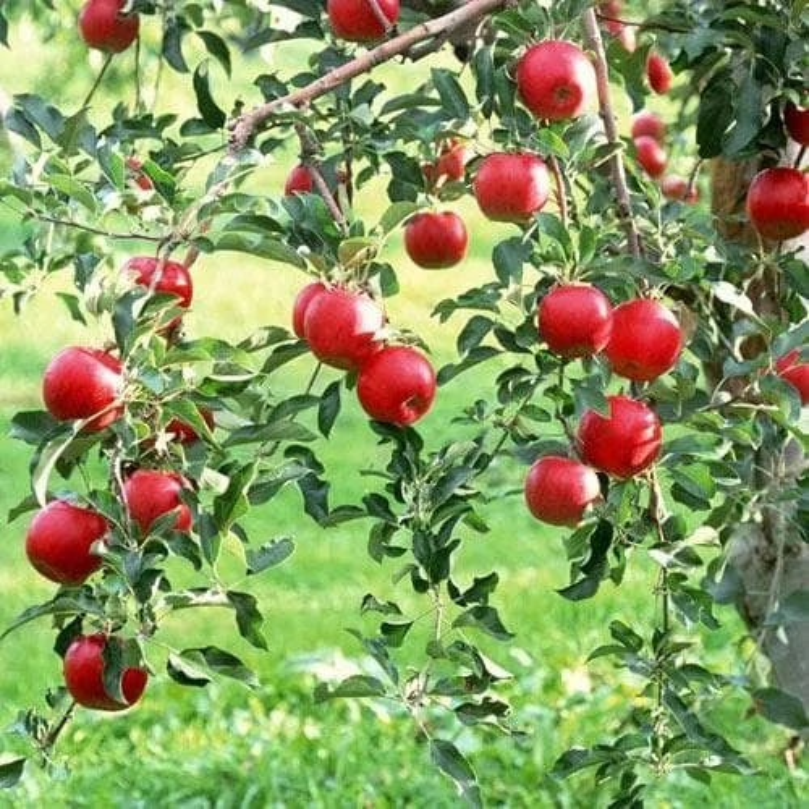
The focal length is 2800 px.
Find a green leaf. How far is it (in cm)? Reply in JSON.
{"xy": [350, 688], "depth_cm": 265.7}
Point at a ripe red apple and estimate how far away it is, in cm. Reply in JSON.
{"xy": [620, 437], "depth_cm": 261.2}
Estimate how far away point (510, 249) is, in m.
2.769
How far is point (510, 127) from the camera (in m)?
2.725
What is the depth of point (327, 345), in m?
2.489
